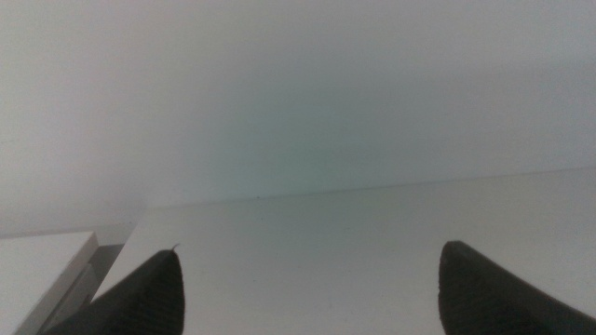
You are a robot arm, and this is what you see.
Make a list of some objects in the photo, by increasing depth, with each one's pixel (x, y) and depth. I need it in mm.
white cabinet: [365, 261]; 490 mm
white cabinet: [36, 273]; 516 mm

